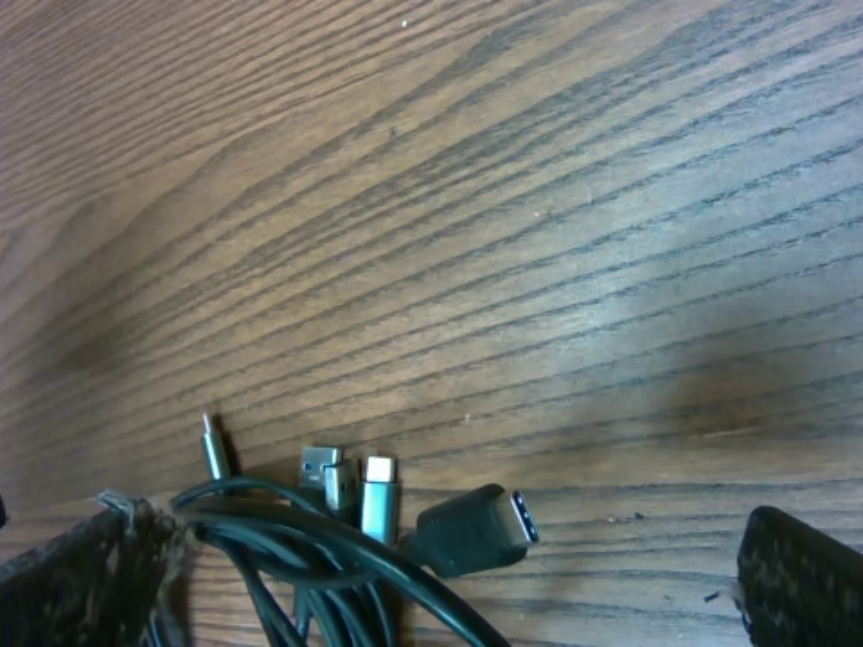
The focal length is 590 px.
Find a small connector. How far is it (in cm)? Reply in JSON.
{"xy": [475, 536], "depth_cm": 9.5}
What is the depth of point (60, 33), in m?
0.245
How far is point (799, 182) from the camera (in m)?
0.134
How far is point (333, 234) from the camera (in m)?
0.186
